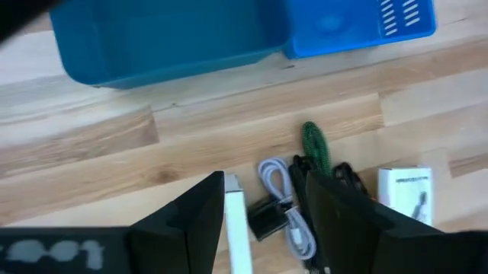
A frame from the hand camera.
- Can you tell how far the white bar at (x=236, y=216) is from the camera? Give it in mm.
- approximately 187 mm
- Determine how far the end effector tips are from the white box at (x=406, y=193). Give it in mm.
- approximately 235 mm
- Is the white bar at (x=236, y=216) leftwards compared to the claw?
- yes
- up or down, tool frame, gripper line to the white bar at (x=236, y=216), how far
Give it in mm.
- down by 64 mm
